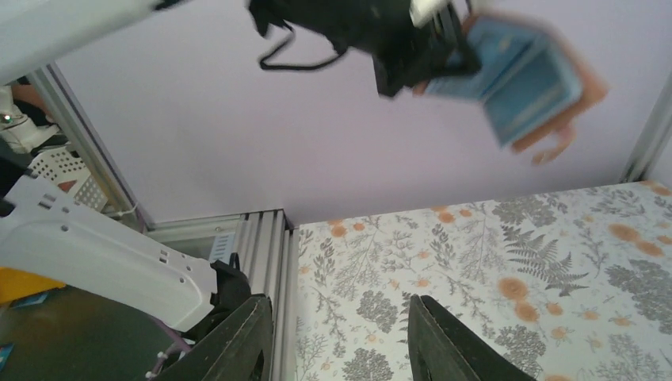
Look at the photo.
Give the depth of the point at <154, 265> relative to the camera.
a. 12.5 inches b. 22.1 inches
a
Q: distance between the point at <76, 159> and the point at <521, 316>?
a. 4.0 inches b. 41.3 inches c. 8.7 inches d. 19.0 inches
b
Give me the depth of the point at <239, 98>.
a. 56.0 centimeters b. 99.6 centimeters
a
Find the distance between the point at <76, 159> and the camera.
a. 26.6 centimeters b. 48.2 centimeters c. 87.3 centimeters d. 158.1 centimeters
c
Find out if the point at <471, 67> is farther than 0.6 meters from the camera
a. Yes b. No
b
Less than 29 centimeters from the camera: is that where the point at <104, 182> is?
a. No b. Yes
a
